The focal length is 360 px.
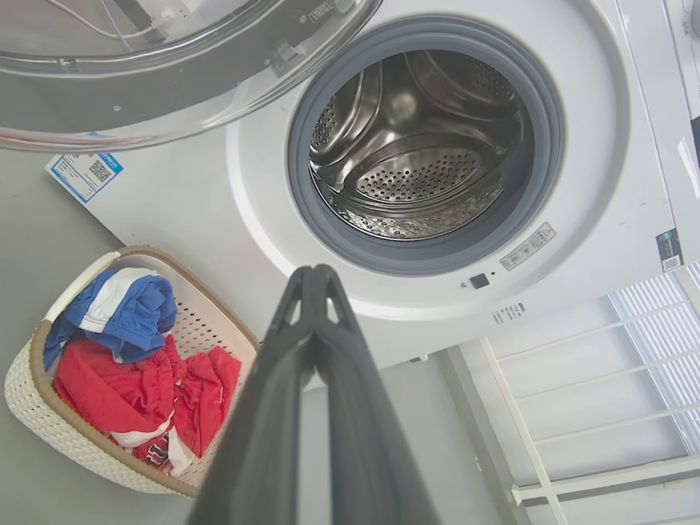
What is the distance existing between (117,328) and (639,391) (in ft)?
6.076

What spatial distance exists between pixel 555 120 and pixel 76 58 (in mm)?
468

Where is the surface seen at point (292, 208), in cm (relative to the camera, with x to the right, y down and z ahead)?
(-8.7, -8.0, 52.0)

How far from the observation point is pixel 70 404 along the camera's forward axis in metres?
0.377

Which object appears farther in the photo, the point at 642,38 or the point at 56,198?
the point at 56,198

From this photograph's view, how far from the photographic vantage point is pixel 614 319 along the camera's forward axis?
1558mm

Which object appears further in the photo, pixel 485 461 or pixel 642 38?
pixel 485 461

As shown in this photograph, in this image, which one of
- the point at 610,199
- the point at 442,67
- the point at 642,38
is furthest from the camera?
the point at 442,67

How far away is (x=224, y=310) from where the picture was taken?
54.6 centimetres

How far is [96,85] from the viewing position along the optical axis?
0.819 feet

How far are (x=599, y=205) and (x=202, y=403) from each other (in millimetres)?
602

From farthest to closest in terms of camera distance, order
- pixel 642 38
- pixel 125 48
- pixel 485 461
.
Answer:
pixel 485 461 → pixel 642 38 → pixel 125 48

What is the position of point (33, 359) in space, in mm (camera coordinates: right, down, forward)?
(-286, 89, 301)

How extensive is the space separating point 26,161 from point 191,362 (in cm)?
41.0

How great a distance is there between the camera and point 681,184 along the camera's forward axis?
43.1cm

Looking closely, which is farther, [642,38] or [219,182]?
[219,182]

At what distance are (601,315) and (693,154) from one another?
1.404 m

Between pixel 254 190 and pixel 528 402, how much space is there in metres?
1.722

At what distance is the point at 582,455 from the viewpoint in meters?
1.555

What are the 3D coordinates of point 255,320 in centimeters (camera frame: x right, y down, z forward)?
(-17.2, 10.5, 64.0)

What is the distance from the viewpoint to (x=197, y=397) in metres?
0.519

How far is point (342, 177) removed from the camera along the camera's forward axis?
0.860 m

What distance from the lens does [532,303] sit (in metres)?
0.553
